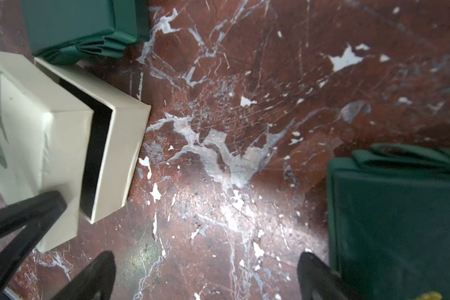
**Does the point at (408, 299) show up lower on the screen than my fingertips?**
yes

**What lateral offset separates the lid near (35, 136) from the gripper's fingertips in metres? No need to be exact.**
left 0.08

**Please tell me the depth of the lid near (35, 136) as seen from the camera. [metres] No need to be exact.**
0.10

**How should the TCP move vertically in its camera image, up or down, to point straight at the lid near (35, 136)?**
up

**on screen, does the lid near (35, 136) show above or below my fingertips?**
above

